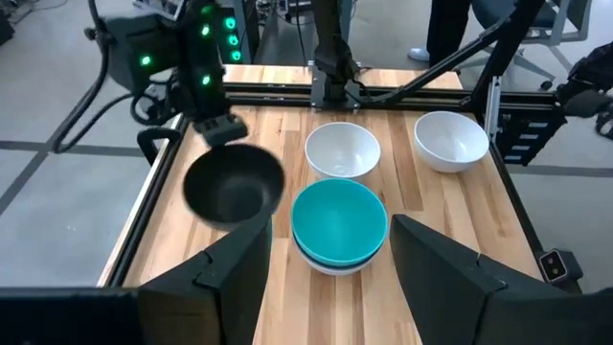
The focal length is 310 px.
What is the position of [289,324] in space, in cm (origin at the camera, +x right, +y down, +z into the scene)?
(-3.0, 23.8, 49.3)

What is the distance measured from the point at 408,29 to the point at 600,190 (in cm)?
195.5

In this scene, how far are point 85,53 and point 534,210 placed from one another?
353.7 centimetres

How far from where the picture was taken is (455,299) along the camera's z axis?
0.222 feet

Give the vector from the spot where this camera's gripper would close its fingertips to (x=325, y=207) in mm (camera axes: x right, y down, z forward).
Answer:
(19, 37, 426)

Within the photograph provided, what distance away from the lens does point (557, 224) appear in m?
1.609

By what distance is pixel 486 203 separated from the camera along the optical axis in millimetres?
641

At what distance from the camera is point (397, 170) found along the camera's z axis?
2.287 ft

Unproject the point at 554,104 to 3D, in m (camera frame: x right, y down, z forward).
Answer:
(0.649, -0.185, 0.811)

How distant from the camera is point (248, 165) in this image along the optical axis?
1.644 feet

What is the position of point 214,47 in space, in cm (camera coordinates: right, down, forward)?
(-10.9, -14.7, 35.5)

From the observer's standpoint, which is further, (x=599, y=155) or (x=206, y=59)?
(x=599, y=155)

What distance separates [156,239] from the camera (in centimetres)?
58.6

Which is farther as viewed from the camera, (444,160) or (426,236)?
(444,160)

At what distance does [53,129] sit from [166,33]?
2330 millimetres

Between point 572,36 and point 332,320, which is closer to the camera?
point 332,320

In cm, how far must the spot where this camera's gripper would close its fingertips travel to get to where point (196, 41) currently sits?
31.7

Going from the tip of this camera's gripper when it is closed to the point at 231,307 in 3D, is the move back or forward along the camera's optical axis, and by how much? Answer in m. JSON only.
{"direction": "back", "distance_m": 0.042}

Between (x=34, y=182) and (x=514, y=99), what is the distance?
7.726ft

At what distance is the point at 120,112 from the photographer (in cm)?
216.9

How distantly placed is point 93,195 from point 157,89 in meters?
1.702

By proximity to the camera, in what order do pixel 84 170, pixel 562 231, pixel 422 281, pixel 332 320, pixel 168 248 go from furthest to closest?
pixel 84 170, pixel 562 231, pixel 168 248, pixel 332 320, pixel 422 281

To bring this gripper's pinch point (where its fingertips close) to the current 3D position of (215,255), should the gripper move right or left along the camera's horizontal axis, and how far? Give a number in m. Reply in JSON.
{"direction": "left", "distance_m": 0.032}

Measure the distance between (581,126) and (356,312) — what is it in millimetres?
2453

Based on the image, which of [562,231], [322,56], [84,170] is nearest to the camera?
[322,56]

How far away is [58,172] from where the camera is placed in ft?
5.968

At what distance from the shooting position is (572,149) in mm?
1960
